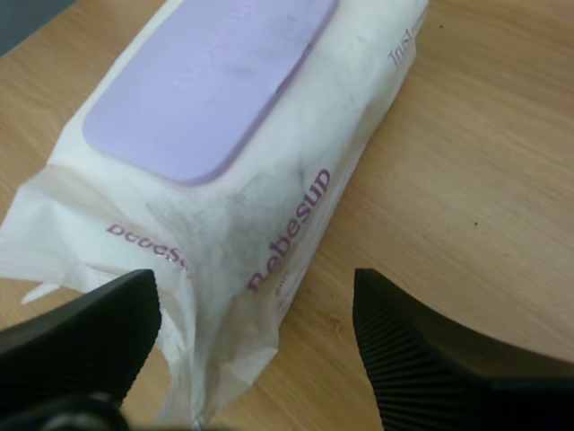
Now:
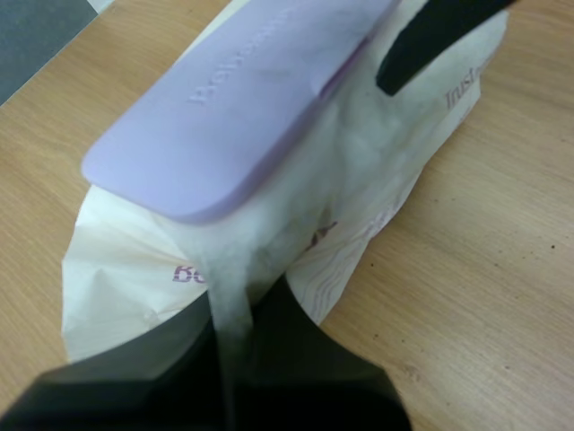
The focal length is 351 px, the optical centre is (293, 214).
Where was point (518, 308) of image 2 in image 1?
[437, 274]
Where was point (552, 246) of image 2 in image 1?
[476, 223]
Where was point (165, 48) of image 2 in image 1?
hidden
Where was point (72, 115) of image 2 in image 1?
[60, 77]
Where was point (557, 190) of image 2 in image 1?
[487, 175]
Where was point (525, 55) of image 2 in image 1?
[477, 56]
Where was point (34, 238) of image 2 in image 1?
[10, 185]
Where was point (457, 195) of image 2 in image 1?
[399, 173]
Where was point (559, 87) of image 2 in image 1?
[502, 86]
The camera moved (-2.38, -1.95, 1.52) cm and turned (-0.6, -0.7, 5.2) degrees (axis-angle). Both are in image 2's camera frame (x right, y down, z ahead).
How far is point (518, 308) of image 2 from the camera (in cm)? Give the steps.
In image 1: (437, 274)
Lens distortion: small
With the camera's turn undone = (437, 274) rotated by (0.6, 0.7, -5.2) degrees = (447, 257)
Shift in x = 447 - 518 = -71 px
Pixels from centre = 447 - 293 = 154 px
Depth = (focal length · move right - pixels from centre · move ahead) / shift = (351 · (-2.38) - 154 · 1.52) / (-71) = (-835.38 - 234.08) / (-71) = -1069.46 / (-71) = 15.1 cm
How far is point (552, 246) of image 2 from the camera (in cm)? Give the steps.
In image 1: (476, 223)
Lens distortion: small
With the camera's turn undone = (476, 223) rotated by (0.6, 0.7, -5.2) degrees = (481, 202)
Shift in x = 481 - 552 = -71 px
Pixels from centre = 481 - 293 = 188 px
Depth = (focal length · move right - pixels from centre · move ahead) / shift = (351 · (-2.38) - 188 · 1.52) / (-71) = (-835.38 - 285.76) / (-71) = -1121.14 / (-71) = 15.8 cm
